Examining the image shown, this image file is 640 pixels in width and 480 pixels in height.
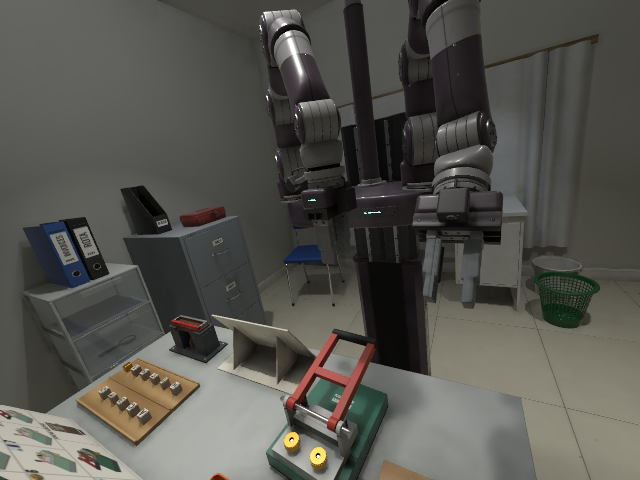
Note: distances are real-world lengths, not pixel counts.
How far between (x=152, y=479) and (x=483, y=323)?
6.621ft

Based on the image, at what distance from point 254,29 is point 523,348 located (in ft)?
11.365

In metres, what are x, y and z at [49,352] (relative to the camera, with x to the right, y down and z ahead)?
(-1.493, 0.621, 1.456)

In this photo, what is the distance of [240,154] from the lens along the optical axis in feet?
8.784

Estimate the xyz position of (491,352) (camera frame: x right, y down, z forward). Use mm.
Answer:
(1041, 683, 1602)

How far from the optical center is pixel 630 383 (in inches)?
50.48

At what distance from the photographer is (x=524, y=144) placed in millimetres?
2036

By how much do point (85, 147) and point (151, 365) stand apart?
1572mm

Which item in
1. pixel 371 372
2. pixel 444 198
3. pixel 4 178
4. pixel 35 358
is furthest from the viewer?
pixel 35 358

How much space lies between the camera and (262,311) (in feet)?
6.715

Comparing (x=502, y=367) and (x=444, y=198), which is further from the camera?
(x=502, y=367)

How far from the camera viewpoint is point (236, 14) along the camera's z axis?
231.0 cm

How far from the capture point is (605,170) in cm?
190.4

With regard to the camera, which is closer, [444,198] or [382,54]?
[444,198]

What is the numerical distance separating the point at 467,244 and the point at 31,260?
6.635 feet

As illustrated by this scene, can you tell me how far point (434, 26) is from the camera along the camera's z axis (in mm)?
367

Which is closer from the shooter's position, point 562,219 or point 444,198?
point 444,198

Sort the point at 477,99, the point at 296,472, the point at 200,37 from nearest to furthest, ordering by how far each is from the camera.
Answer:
the point at 477,99, the point at 296,472, the point at 200,37

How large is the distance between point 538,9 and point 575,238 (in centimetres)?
168.3

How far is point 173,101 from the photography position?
207.2cm

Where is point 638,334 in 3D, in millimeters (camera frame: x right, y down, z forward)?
(1869, 555, 1549)

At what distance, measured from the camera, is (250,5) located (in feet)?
7.282

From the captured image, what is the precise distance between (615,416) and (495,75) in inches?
85.30
